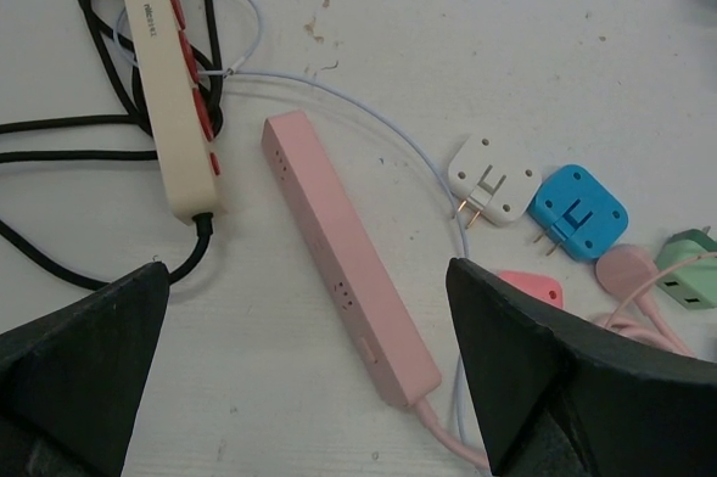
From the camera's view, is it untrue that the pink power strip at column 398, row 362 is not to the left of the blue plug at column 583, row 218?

yes

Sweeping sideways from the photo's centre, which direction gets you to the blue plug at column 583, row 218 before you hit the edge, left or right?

right

